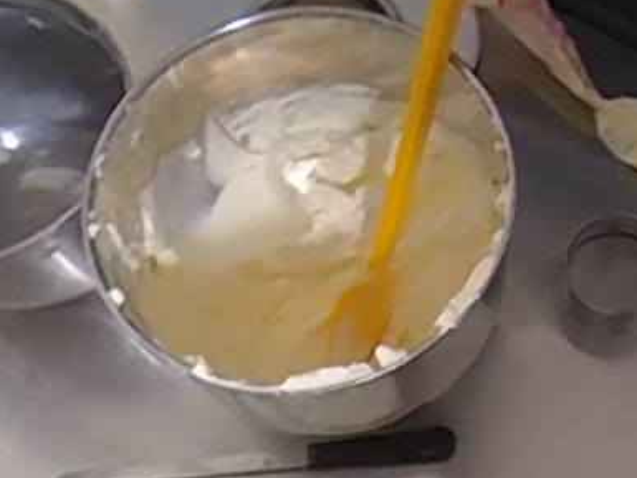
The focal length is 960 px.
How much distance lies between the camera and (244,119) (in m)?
0.639

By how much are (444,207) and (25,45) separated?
0.324 metres

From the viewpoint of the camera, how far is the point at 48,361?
725mm

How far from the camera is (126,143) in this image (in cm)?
56.7

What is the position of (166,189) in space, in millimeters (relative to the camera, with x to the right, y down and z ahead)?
(-90, -29, 627)

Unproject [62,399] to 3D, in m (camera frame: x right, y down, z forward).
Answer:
(-0.176, 0.115, 0.711)

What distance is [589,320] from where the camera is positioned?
2.141ft

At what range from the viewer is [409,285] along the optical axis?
611 mm

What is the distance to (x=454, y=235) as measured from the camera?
1.945ft

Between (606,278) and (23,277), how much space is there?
40.4 cm

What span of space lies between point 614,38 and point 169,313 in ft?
1.330

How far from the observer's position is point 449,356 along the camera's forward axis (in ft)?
2.063

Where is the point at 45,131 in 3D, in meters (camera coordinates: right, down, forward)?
(-0.201, -0.079, 0.787)

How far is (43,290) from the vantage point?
0.705 meters

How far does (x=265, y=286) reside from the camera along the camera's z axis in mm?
636

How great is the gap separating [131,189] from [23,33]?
0.204 m
